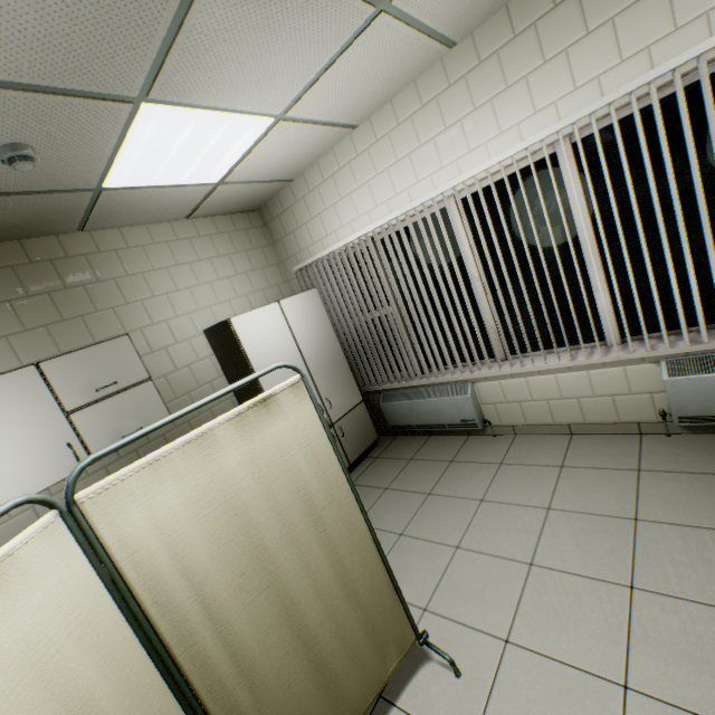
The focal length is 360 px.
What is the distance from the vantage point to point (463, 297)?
357cm

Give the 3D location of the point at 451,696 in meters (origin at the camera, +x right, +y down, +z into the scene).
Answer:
(0.45, 1.62, 1.71)

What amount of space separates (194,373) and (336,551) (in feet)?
8.86

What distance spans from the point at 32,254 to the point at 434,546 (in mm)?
3911

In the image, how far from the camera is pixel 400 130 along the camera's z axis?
10.3ft

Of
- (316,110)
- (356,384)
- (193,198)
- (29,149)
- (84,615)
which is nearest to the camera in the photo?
(84,615)

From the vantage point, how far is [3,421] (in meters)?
2.27

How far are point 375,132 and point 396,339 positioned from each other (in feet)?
6.45

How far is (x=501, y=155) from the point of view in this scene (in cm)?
264

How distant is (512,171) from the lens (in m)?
2.89

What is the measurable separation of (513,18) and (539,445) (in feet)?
10.7

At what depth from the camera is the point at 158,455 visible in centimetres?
123

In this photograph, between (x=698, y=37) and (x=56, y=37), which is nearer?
(x=56, y=37)

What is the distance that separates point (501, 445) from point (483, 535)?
1173mm

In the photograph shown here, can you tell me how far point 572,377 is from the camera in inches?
121

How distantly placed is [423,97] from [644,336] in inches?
98.8

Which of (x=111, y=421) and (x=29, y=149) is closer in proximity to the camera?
(x=29, y=149)

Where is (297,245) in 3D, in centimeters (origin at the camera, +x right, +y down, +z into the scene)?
(-73, -138, 439)

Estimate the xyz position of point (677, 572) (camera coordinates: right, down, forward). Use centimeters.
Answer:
(165, 111, 184)

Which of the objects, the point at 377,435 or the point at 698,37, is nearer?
the point at 698,37

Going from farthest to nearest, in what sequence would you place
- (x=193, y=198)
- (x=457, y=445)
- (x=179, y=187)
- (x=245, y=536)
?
(x=457, y=445) > (x=193, y=198) > (x=179, y=187) > (x=245, y=536)

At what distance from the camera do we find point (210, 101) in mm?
2145

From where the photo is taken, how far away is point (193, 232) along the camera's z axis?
3.91 meters
